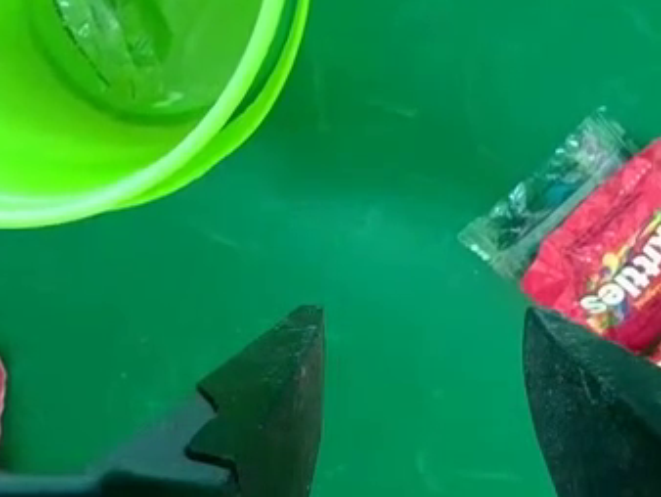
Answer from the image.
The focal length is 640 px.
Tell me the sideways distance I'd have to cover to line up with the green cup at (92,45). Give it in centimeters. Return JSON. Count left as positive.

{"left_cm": 12.0}

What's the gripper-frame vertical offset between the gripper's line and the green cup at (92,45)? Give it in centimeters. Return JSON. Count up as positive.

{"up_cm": 3.9}

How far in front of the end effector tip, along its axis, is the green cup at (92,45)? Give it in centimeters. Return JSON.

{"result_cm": 15.3}

